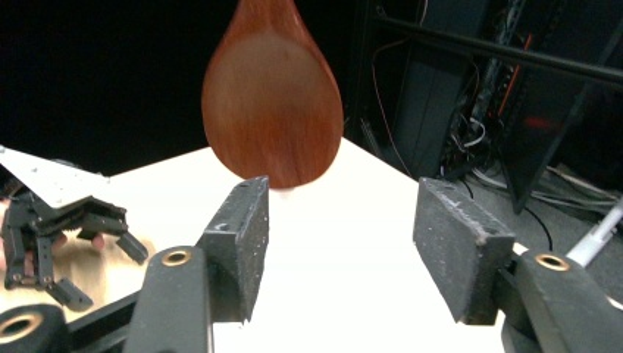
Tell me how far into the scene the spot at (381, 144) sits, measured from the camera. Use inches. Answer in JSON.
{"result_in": 63.3}
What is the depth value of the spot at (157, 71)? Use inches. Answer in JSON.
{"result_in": 39.7}
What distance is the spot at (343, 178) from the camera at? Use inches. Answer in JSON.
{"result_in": 21.9}
